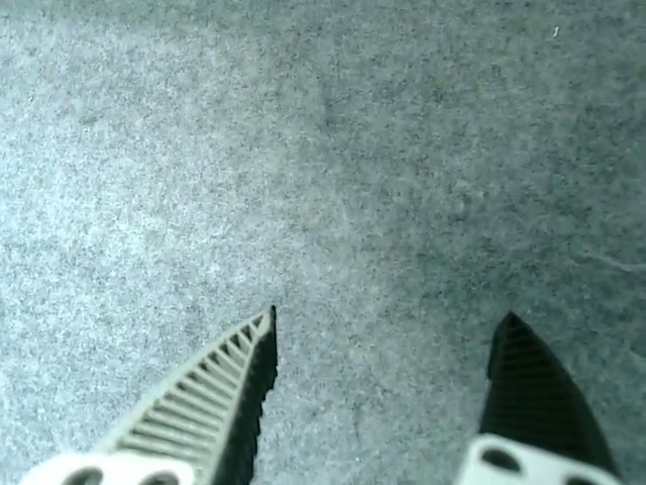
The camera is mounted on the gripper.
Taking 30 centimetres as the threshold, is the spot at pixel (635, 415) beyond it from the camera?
no
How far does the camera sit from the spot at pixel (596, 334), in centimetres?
17.6
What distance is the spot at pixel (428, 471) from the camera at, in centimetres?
18.4
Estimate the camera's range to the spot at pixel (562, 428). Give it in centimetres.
8.1
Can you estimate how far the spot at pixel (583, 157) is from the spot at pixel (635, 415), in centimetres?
10.1
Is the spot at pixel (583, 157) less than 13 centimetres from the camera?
no
